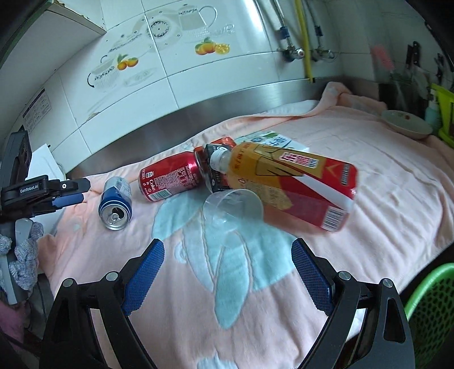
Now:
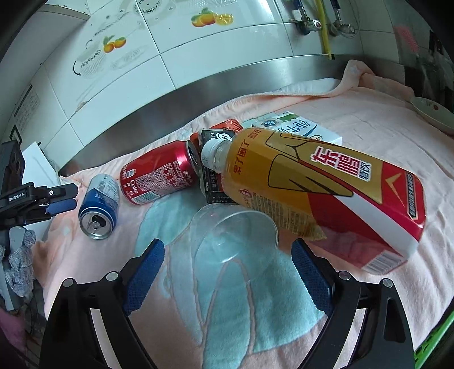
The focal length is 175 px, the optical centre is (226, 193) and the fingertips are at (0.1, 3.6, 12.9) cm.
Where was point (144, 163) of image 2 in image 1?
[160, 167]
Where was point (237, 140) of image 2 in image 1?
[236, 150]
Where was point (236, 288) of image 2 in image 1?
[236, 248]
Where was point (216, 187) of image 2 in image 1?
[220, 182]
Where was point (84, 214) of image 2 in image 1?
[106, 206]
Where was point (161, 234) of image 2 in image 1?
[175, 221]
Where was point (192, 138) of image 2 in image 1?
[196, 150]
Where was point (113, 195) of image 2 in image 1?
[127, 194]
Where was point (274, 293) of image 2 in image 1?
[263, 248]
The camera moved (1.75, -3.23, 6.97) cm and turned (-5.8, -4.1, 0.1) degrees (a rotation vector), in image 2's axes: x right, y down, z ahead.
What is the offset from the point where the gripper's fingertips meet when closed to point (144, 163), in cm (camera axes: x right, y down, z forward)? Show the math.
Same point in image 1: (160, 167)
Lens distortion: too large to triangulate
Estimated depth: about 20.9 cm
Right of the camera: about -10.8 cm
Down from the camera: about -3.9 cm
From the fingertips = (right, down, depth) - fingertips = (-10.8, -3.9, 20.9) - (0.1, 3.6, 12.9) = (-10.9, -7.5, 8.0) cm
Would closing now pinch that exact spot? no
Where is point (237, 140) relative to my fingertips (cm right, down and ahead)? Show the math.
Same point in image 1: (236, 150)
Lens distortion: small
Without the rotation = (236, 150) rotated by (5.8, 4.1, -0.1) degrees = (249, 130)
Parallax in x = 249 - 237 = 12 px
Pixels from centre = 249 - 226 = 23 px
Depth = (focal length * move right - pixels from centre * move ahead) / parallax = (175 * 1.75 - 23 * 6.97) / 12 = (306.25 - 160.31) / 12 = 145.94 / 12 = 12.2 cm
Right of the camera = (x - centre x) * depth / focal length = (237 - 226) * 12.2 / 175 = 0.8 cm
Down from the camera = (y - centre y) * depth / focal length = (140 - 193) * 12.2 / 175 = -3.7 cm
From the fingertips = (right, down, depth) - fingertips = (0.8, -3.7, 12.2) - (0.1, 3.6, 12.9) = (0.7, -7.3, -0.7) cm
Would closing now pinch that exact spot? no
